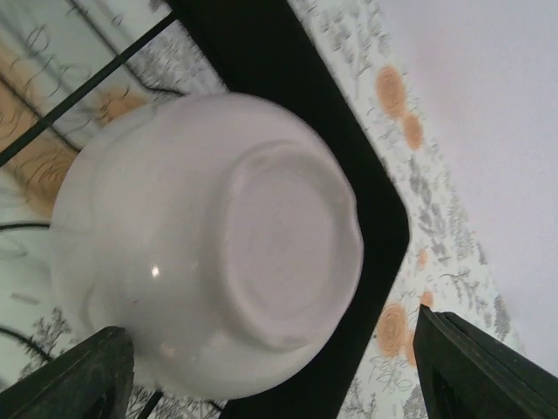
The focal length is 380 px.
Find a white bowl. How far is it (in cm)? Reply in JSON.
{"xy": [207, 244], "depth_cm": 9.1}
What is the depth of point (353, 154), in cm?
15.2
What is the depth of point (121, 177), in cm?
9.8
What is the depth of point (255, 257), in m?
0.10
